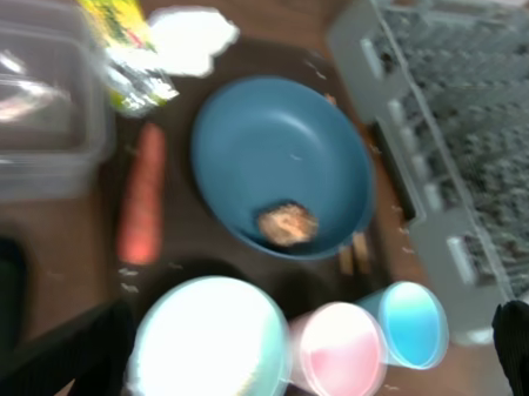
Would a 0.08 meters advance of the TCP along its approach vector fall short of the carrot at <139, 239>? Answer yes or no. yes
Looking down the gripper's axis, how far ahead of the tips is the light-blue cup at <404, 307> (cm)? 22.1 centimeters
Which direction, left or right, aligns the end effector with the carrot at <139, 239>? left
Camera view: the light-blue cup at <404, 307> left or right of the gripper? right
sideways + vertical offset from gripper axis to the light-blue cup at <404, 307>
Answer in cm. right 8.8 centimeters, down 20.8 centimeters
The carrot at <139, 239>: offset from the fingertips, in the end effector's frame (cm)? left 14.8 centimeters, down 10.7 centimeters, forward 19.3 centimeters
